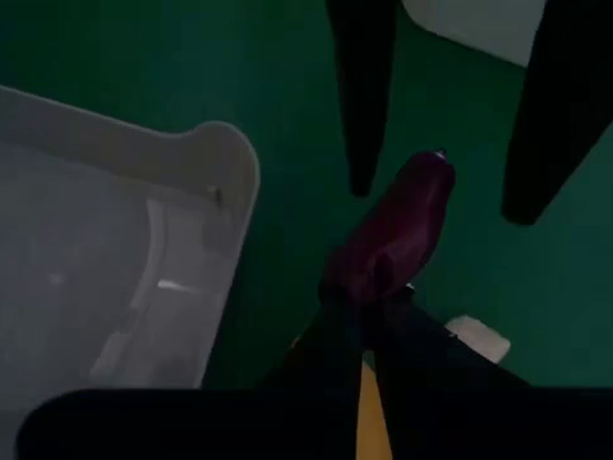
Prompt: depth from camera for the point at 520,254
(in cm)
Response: 26

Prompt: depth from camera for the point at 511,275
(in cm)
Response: 25

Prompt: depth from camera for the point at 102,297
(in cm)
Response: 21

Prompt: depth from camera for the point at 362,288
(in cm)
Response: 10

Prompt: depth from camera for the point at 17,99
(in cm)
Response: 18

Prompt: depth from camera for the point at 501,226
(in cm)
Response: 26

